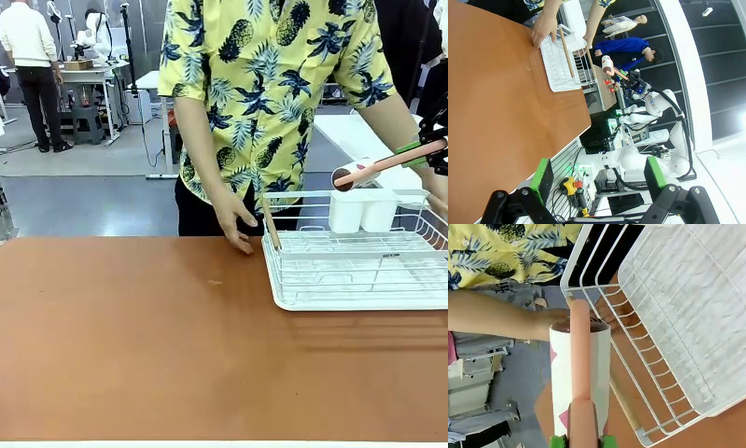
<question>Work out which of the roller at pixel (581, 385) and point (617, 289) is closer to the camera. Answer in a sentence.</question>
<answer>Comparing the roller at pixel (581, 385) and point (617, 289), the smaller distance from the camera belongs to the roller at pixel (581, 385).</answer>
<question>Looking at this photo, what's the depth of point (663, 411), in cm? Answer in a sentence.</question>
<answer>Relative to the camera, point (663, 411) sits at a depth of 55.2 centimetres.</answer>
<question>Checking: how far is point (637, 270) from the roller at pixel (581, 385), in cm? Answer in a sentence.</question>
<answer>From point (637, 270) to the roller at pixel (581, 385) it is 42.5 centimetres.</answer>
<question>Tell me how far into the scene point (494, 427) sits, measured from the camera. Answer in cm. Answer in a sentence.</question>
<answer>Point (494, 427) is at a depth of 484.0 centimetres.</answer>
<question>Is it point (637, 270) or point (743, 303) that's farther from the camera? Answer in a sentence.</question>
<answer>Of the two, point (637, 270) and point (743, 303), the farther is point (637, 270).</answer>
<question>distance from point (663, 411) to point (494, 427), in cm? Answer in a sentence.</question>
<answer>The estimated distance from point (494, 427) to point (663, 411) is 488.5 centimetres.</answer>
